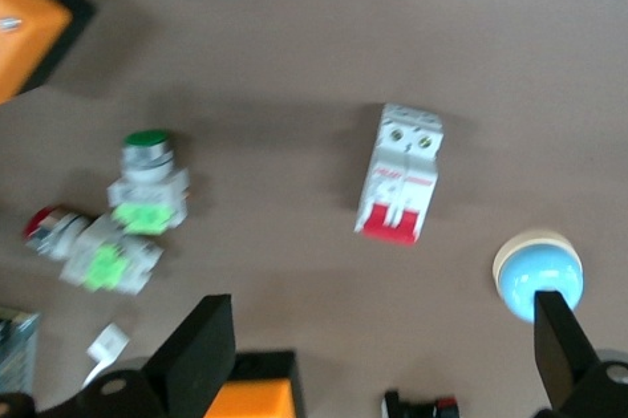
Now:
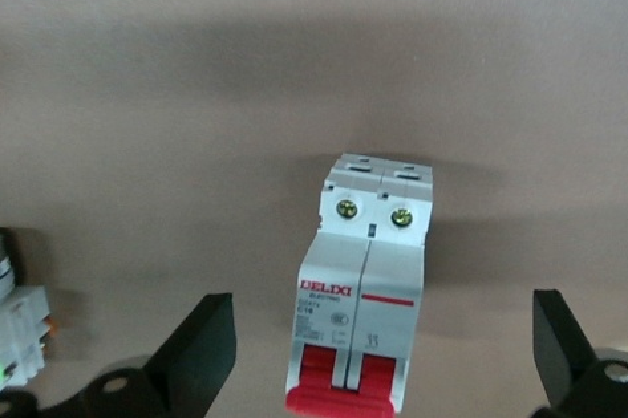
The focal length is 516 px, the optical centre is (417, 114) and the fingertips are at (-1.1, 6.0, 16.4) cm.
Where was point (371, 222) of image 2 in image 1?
[408, 142]
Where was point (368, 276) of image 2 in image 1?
[409, 169]
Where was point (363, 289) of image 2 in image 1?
[406, 175]
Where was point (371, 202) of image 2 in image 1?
[410, 132]
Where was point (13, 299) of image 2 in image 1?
[172, 175]
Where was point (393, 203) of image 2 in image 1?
[421, 134]
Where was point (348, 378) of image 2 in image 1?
[393, 220]
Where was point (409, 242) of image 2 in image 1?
[427, 155]
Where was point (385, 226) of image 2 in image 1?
[416, 145]
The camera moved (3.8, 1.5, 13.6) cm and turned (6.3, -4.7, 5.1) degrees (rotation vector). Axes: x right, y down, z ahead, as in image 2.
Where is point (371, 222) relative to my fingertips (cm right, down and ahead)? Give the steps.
In image 1: (408, 142)
Lens distortion: small
Without the rotation = (408, 142) rotated by (-6.3, 4.7, -5.1) degrees = (456, 198)
Shift in x = 456 - 371 = 85 px
Pixels from centre = 456 - 417 = 39 px
Depth = (focal length × move right - pixels from centre × move ahead) / shift = (516 × 3.8 - 39 × 13.6) / 85 = (1960.8 - 530.4) / 85 = 1430.4 / 85 = 16.8 cm
Right of the camera = (x - centre x) × depth / focal length = (371 - 417) × 16.8 / 516 = -1.5 cm
Down from the camera = (y - centre y) × depth / focal length = (222 - 114) × 16.8 / 516 = 3.5 cm
From the fingertips = (right, down, depth) - fingertips = (-1.5, 3.5, 16.8) - (-1.1, 6.0, 16.4) = (-0.4, -2.5, 0.4) cm
Is that point where the fingertips would close? no
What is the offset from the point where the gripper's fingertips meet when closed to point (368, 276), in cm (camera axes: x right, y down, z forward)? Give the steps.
In image 1: (409, 169)
Lens distortion: small
Without the rotation = (409, 169) rotated by (-6.3, 4.7, -5.1) degrees = (459, 226)
Shift in x = 459 - 368 = 91 px
Pixels from centre = 459 - 417 = 42 px
Depth = (focal length × move right - pixels from centre × move ahead) / shift = (516 × 3.8 - 42 × 13.6) / 91 = (1960.8 - 571.2) / 91 = 1389.6 / 91 = 15.3 cm
Right of the camera = (x - centre x) × depth / focal length = (368 - 417) × 15.3 / 516 = -1.5 cm
Down from the camera = (y - centre y) × depth / focal length = (276 - 114) × 15.3 / 516 = 4.8 cm
From the fingertips = (right, down, depth) - fingertips = (-1.5, 4.8, 15.3) - (-1.1, 6.0, 16.4) = (-0.4, -1.2, -1.1) cm
Is that point where the fingertips would close? maybe
